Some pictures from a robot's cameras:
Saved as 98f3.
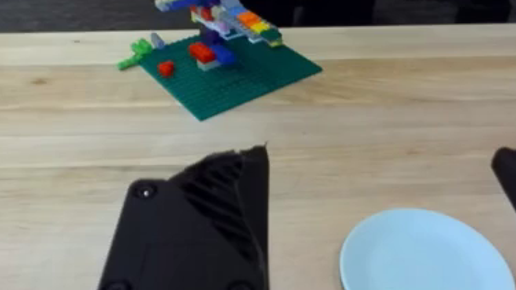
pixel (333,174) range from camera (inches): 17
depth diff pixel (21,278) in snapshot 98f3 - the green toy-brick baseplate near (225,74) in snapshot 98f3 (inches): -8
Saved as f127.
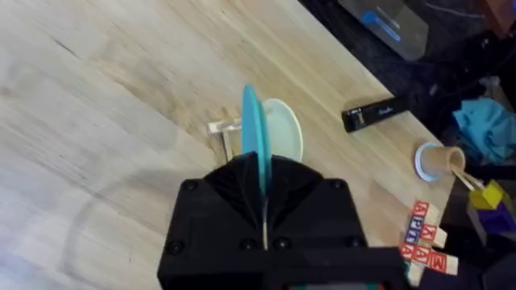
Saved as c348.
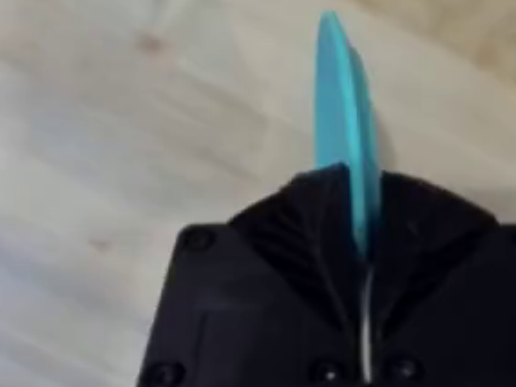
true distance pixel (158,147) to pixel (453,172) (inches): 8
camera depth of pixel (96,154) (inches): 17
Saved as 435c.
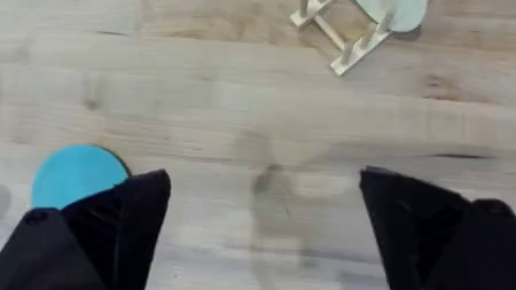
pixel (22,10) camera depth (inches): 19
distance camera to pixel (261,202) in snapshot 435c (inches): 18
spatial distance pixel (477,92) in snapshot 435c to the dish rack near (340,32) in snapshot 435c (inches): 6
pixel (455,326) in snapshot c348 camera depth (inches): 5
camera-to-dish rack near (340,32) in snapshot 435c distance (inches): 18
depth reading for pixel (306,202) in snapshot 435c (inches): 18
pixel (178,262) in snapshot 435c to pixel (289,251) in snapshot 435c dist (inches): 5
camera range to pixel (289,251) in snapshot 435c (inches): 18
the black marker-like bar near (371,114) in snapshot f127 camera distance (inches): 20
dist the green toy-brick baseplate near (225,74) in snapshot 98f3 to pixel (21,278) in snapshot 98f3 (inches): 12
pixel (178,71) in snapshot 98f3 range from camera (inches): 23
